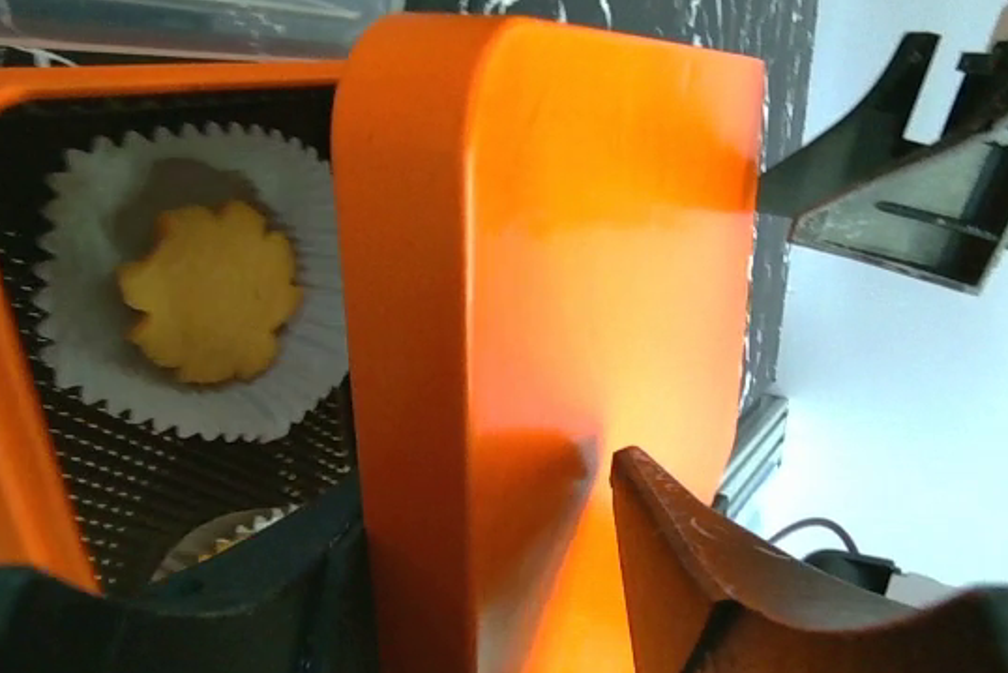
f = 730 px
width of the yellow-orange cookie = 4 centimeters
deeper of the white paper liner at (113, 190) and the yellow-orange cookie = The yellow-orange cookie
